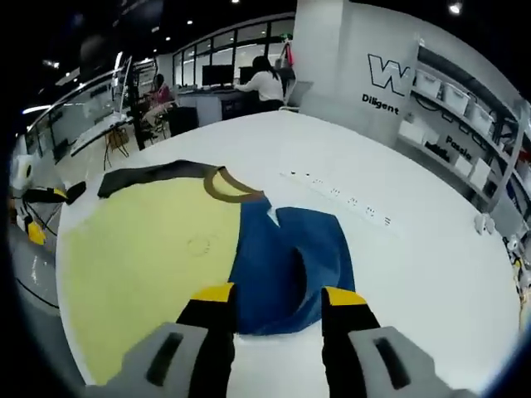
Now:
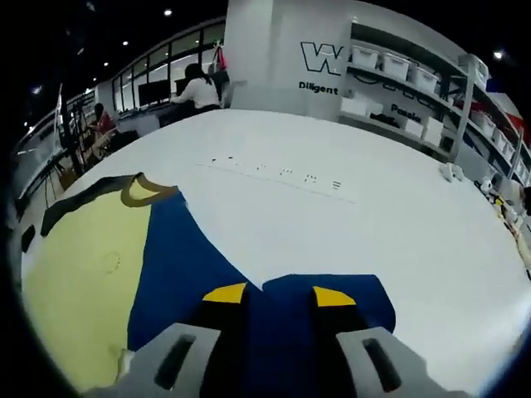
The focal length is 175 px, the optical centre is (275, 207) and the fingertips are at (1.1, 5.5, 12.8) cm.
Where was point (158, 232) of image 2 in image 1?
[249, 232]
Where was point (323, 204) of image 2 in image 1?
[376, 236]
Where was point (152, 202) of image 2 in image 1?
[241, 201]
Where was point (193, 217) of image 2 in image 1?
[280, 226]
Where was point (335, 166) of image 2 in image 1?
[390, 202]
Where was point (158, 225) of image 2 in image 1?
[250, 225]
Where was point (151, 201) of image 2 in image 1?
[240, 199]
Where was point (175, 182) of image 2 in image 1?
[259, 185]
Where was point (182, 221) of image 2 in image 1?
[272, 227]
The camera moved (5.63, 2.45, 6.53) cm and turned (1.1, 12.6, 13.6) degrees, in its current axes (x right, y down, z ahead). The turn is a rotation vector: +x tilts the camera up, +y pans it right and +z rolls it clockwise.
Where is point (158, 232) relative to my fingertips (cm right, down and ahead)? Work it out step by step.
In image 1: (249, 232)
Lens distortion: too large to triangulate
Estimated depth ~ 16.9 cm
Right of the camera ~ -13.7 cm
Down from the camera ~ 2.9 cm
From the fingertips = (right, down, depth) - fingertips = (-13.7, 2.9, 16.9) - (1.1, 5.5, 12.8) = (-14.8, -2.6, 4.1) cm
Between the fingers? no
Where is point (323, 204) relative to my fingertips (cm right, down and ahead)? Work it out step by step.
In image 1: (376, 236)
Lens distortion: too large to triangulate
Estimated depth ~ 23.3 cm
Right of the camera = (x - centre x) * depth / focal length = (323 - 275) * 23.3 / 175 = 6.4 cm
Down from the camera = (y - centre y) * depth / focal length = (204 - 207) * 23.3 / 175 = -0.4 cm
From the fingertips = (right, down, depth) - fingertips = (6.4, -0.4, 23.3) - (1.1, 5.5, 12.8) = (5.3, -5.9, 10.5) cm
Between the fingers? no
